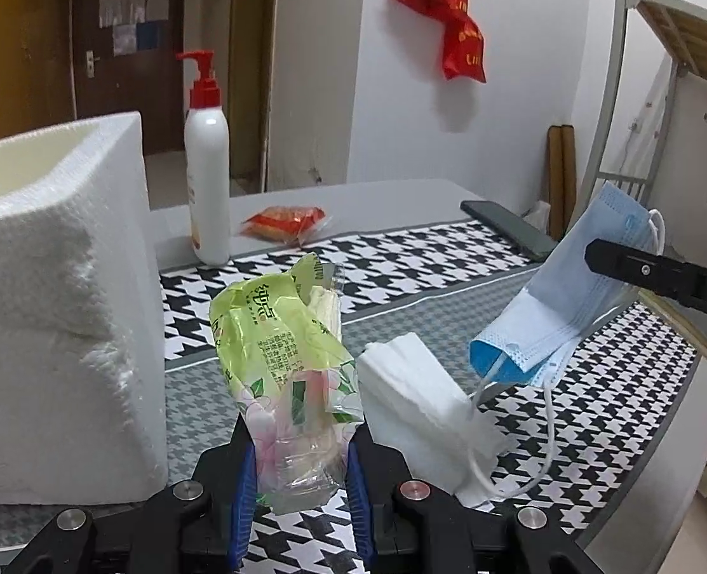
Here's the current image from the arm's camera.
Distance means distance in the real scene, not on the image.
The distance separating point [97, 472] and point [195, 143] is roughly two hundred fifty-nine millimetres.
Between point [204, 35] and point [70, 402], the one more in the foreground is point [70, 402].
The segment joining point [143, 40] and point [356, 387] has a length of three thousand eight hundred fifty millimetres.
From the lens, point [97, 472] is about one hundred thirty-three millimetres away.
